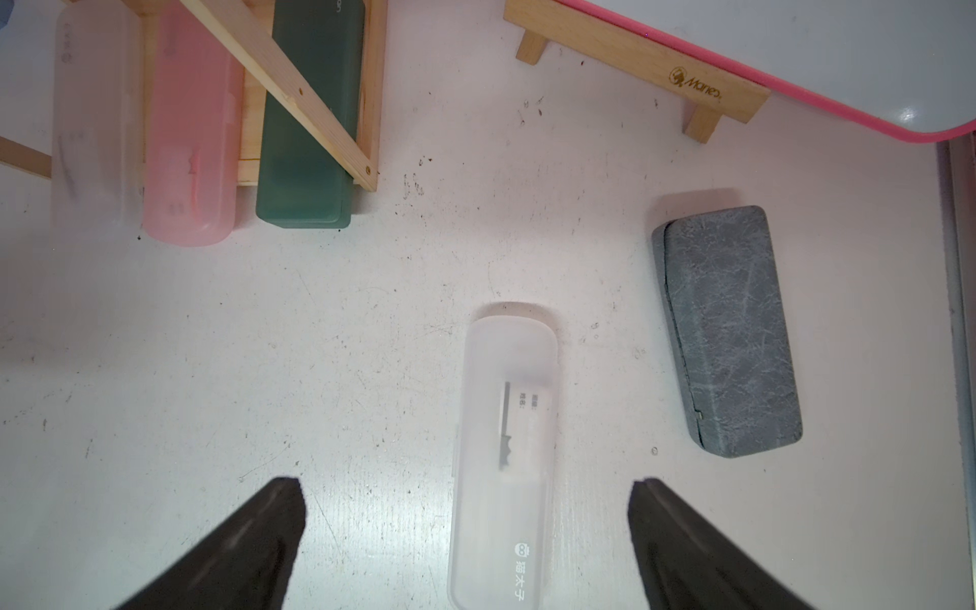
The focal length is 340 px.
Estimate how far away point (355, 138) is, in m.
0.291
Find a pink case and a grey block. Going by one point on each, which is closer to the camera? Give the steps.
Pink case: pixel (198, 81), depth: about 30.1 cm
Grey block: pixel (713, 250), depth: about 24.3 cm
Compare the depths: 24.3 < 30.1
Closer: grey block
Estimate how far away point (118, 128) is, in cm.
31.0
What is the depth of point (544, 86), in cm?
30.5
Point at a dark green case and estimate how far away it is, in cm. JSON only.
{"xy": [303, 181], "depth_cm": 27.1}
